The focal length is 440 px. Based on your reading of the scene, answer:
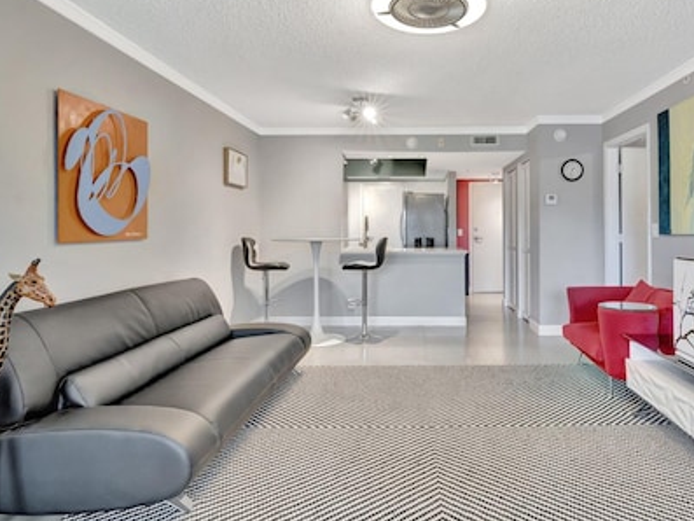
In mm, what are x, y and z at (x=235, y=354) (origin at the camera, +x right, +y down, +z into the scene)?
(-691, 596, 3088)

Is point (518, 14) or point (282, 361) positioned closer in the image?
point (518, 14)

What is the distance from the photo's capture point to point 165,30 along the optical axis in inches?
117

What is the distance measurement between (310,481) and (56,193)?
202cm

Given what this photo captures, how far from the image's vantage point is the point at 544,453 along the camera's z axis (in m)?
2.27

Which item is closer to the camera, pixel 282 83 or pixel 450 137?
pixel 282 83

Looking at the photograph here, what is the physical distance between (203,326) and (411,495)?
1976 millimetres

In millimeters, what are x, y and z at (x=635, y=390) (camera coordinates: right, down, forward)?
(1844, 829, 2606)

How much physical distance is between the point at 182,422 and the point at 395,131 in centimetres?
434

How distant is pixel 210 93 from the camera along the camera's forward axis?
4344 mm

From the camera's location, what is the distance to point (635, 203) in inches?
177

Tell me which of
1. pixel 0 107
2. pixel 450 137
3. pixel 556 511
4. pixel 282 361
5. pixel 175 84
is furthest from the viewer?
pixel 450 137

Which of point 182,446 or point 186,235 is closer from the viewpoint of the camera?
point 182,446

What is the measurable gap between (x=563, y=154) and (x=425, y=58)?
2426mm

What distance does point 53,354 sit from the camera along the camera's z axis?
2277 mm

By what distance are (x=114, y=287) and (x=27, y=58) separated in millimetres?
1388

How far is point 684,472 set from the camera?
1966 mm

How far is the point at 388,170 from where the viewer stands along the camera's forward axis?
6257 millimetres

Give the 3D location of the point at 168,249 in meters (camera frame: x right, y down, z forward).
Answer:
(-1.36, -0.11, 3.77)

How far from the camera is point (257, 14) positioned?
266 cm

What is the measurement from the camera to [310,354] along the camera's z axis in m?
4.55

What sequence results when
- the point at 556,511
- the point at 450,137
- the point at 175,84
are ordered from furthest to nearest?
the point at 450,137, the point at 175,84, the point at 556,511

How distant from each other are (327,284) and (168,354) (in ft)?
10.00
